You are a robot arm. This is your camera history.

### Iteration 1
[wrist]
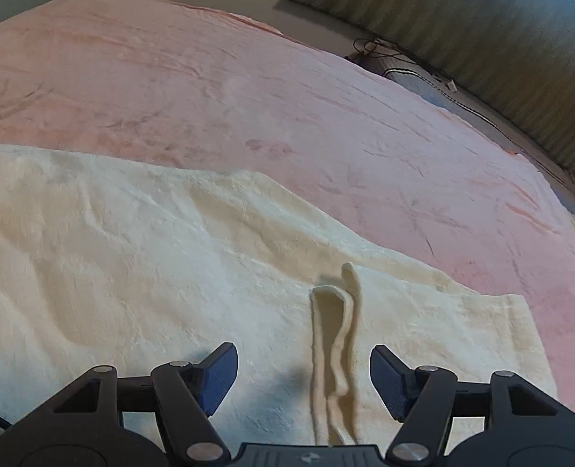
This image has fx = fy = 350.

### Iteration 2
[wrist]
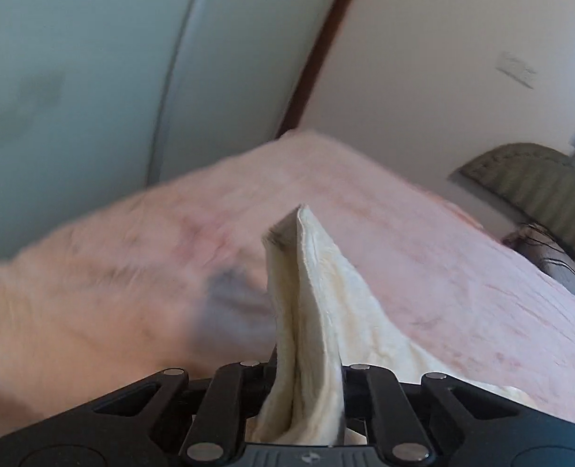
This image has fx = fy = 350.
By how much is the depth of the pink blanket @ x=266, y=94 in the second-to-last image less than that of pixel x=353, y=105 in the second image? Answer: 108.2 centimeters
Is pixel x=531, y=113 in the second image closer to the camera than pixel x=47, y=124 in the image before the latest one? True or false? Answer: False

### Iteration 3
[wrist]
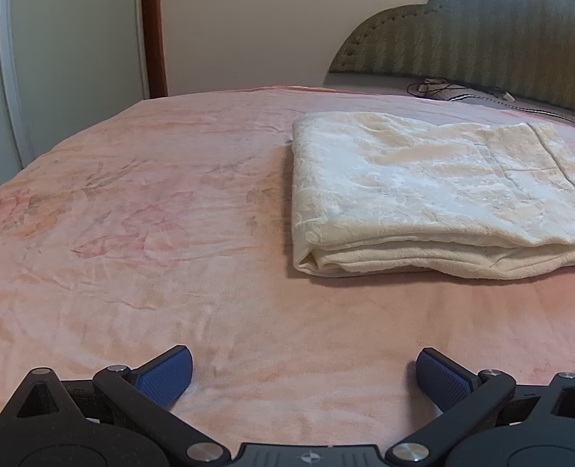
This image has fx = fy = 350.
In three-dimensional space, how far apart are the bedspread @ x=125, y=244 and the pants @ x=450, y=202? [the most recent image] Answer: 21.6 centimeters
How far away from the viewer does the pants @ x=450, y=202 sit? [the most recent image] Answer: 20.8 centimeters
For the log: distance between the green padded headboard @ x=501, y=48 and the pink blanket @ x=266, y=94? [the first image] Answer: 144.5 centimeters
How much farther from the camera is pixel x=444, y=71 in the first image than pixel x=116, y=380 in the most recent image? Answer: 127.9 centimeters
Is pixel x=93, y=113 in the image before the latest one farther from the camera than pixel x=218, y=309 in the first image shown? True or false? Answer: True
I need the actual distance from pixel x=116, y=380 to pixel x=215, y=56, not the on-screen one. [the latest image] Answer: 157.6 centimeters
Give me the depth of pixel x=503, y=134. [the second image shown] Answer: 126.2 centimeters
